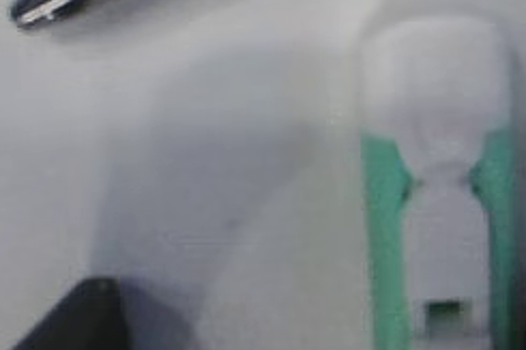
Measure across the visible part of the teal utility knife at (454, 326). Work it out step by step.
Real size ≈ 1.6 cm
Edge pixels: (376, 329), (517, 324)
Apparent size = sqrt((517 - 376)^2 + (329 - 324)^2) = 141 px
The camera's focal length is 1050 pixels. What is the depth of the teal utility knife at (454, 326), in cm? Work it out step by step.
Distance = focal length * real size / apparent size = 1050 * 1.6 / 141 = 11.9 cm
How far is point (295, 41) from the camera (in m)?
0.114
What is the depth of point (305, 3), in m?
0.113
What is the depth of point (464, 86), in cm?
10.9
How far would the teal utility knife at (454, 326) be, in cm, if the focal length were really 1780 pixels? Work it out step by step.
Distance = focal length * real size / apparent size = 1780 * 1.6 / 141 = 20.2 cm
